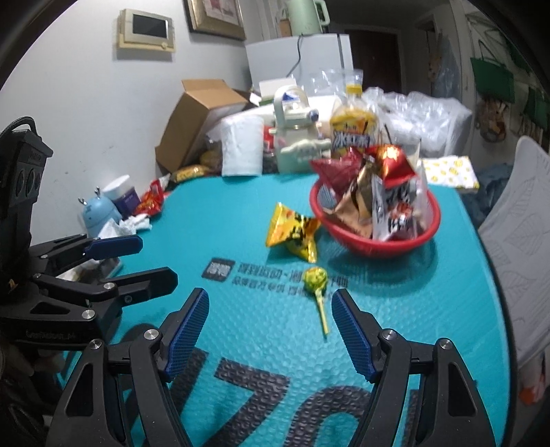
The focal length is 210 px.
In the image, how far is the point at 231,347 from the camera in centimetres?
19.0

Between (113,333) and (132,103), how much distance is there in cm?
55.2

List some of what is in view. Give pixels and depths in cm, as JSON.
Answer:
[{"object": "yellow snack packet", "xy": [292, 230], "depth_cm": 26.5}, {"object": "yellow-green lollipop", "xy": [316, 280], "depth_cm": 21.4}, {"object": "red basket", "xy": [395, 240], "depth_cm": 20.1}]

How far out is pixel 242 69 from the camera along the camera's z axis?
35.67 inches

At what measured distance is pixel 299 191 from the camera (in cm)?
36.5

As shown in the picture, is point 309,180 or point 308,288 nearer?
point 308,288

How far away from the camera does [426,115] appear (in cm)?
46.3

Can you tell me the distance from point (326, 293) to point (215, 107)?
46.5cm

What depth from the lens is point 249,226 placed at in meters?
0.329

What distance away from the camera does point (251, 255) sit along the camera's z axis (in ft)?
0.933

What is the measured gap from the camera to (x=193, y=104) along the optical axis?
40.6cm

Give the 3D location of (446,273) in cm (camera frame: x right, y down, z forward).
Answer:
(22.6, 4.9, 19.9)

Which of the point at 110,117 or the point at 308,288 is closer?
the point at 308,288

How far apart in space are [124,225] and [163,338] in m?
0.362

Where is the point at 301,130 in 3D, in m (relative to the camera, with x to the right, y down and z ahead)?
(0.058, -0.195, 0.359)

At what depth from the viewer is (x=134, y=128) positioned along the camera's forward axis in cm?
43.5

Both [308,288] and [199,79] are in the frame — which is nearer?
[308,288]

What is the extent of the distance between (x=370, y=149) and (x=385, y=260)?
0.139 metres
